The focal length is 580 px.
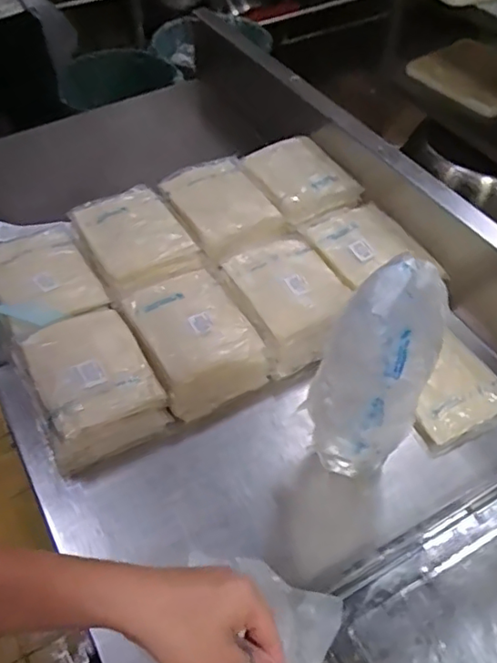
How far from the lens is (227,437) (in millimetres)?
754

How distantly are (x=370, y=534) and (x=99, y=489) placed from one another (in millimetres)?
349

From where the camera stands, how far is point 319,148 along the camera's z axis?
1.034 m

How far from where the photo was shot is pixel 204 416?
0.799 metres

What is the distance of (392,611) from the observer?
618 millimetres

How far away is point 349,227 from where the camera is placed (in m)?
0.934

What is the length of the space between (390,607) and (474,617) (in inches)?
3.47

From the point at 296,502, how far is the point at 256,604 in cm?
34.7

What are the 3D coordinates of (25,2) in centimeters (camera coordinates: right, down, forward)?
(-70.5, -103.7, 183.1)

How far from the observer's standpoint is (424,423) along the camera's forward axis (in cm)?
78.5

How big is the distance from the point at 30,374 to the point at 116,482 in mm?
186

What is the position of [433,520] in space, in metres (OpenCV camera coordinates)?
(0.217, 0.222, 0.675)

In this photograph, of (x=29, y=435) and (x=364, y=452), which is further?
(x=29, y=435)

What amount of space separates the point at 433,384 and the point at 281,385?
213 millimetres

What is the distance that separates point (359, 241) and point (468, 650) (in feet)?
1.882

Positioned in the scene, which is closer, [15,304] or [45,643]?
[15,304]

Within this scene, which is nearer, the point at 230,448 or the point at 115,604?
the point at 115,604

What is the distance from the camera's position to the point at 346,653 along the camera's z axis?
1.934 ft

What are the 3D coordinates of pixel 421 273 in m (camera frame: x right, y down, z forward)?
(0.146, -0.049, 0.491)

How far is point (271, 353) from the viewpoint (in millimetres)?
809

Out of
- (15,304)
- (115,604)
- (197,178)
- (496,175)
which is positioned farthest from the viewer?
(496,175)

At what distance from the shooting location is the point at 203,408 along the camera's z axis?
2.608ft

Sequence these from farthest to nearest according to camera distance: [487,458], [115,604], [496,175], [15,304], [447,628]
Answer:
[496,175]
[15,304]
[487,458]
[447,628]
[115,604]
